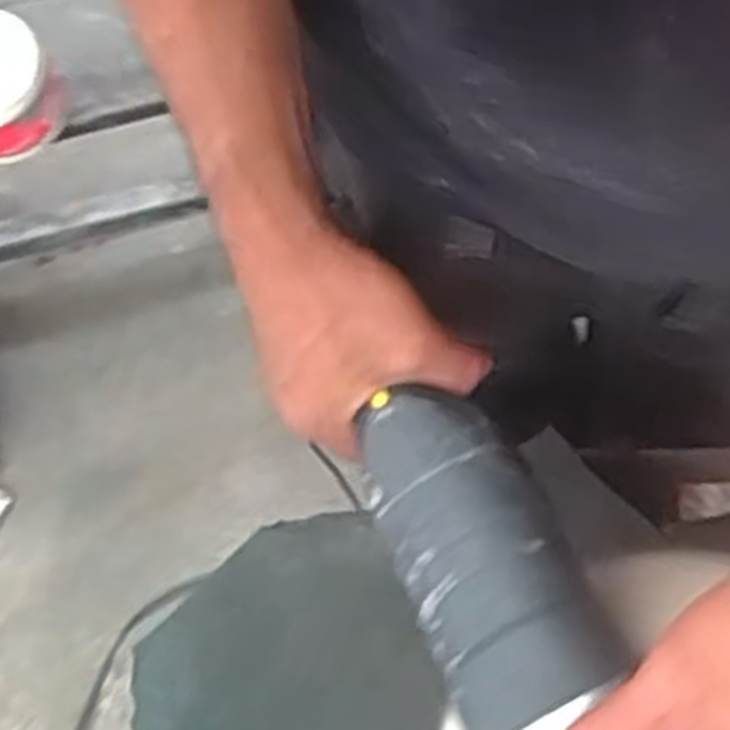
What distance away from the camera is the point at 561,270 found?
0.65 m

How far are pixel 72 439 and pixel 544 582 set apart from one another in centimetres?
93.1

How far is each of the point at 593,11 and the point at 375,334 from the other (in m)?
0.23

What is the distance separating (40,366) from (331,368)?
2.945ft

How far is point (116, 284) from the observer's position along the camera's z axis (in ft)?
4.60

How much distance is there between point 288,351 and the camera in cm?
52.2

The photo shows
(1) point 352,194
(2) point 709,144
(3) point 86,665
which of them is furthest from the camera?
(3) point 86,665

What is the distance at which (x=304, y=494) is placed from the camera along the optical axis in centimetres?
129.7

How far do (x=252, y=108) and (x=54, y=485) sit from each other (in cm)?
90.8

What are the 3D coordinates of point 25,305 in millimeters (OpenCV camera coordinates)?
(-373, -65, 1360)

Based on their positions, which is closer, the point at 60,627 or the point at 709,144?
the point at 709,144

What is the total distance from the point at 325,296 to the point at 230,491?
819 millimetres

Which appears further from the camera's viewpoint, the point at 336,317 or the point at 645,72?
the point at 336,317

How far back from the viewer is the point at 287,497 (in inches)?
50.95

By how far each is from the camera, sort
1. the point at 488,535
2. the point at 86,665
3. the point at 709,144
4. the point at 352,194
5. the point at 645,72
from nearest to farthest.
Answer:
the point at 645,72
the point at 709,144
the point at 488,535
the point at 352,194
the point at 86,665

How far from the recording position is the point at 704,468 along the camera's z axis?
0.78 m

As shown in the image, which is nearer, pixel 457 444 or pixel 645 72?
pixel 645 72

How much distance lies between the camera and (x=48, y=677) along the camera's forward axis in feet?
4.03

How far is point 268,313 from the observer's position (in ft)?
1.70

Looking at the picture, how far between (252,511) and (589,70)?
100.1 cm

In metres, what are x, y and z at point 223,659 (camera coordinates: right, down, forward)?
(-0.086, 0.181, 0.725)

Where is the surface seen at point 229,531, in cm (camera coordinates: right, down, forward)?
(-14.5, 18.1, 128.3)

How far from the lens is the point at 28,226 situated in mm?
1041
